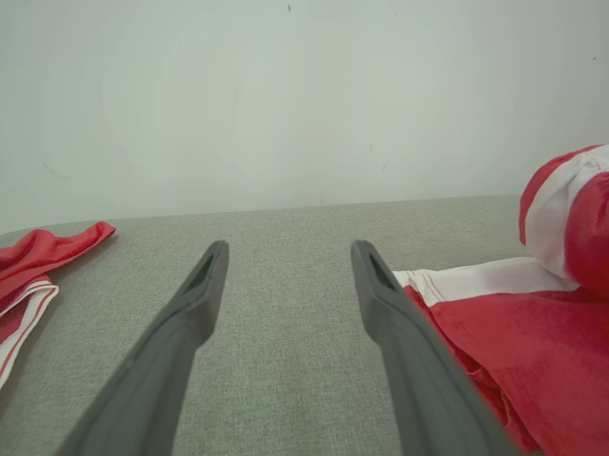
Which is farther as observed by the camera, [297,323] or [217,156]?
[217,156]

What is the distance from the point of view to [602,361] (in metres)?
0.190

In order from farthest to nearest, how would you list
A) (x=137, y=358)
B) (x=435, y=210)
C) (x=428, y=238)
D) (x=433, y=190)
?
(x=433, y=190)
(x=435, y=210)
(x=428, y=238)
(x=137, y=358)

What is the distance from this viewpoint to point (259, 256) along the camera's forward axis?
0.286 metres

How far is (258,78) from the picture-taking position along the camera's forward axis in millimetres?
446

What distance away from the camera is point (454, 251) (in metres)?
0.303

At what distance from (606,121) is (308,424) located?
788mm

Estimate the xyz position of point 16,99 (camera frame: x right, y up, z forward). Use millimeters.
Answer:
(-407, 182, 391)

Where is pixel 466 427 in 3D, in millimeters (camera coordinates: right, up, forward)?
(28, -35, 56)

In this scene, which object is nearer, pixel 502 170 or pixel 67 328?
pixel 67 328

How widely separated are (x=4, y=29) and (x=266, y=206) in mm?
438

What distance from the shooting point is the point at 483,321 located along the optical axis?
0.216 m

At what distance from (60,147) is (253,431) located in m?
0.494

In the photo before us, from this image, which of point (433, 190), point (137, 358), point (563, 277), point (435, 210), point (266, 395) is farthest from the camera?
point (433, 190)

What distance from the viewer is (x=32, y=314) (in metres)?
0.202

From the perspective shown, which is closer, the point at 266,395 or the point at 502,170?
the point at 266,395

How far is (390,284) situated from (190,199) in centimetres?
47.9

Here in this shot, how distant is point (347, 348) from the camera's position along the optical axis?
201 mm

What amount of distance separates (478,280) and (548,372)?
75mm

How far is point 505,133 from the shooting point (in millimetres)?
569

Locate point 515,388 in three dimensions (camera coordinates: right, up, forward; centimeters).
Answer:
(11.6, -8.9, 17.5)

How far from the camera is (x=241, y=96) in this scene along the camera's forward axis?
453 millimetres

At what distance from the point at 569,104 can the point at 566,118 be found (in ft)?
0.084
